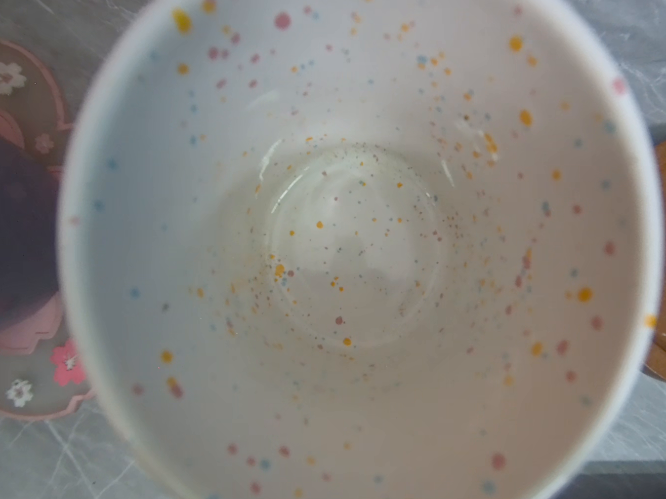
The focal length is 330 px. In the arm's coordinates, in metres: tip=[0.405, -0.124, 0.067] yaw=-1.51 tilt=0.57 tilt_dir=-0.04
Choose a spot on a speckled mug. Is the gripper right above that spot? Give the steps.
Speckled mug: pixel (359, 237)
Where the gripper would land: (352, 388)
Error right in the image ≈ 0.002 m
Error up in the image ≈ 0.061 m
Image right, in the arm's axes = (cos(yaw), sin(yaw)) = (cos(-1.51), sin(-1.51)) = (0.061, -0.998)
Image up, in the arm's axes = (-sin(yaw), cos(yaw)) = (0.998, 0.061)
Move = error right × image right + error up × image up = 0.002 × (0.061, -0.998) + 0.061 × (0.998, 0.061) = (0.061, 0.002) m
New position = tip + move = (0.405, -0.124) + (0.061, 0.002) = (0.466, -0.122) m
Distance to move = √(0.061² + 0.002²) = 0.061 m
Lined up (within 0.02 m)? 0.061 ≥ 0.02, so no
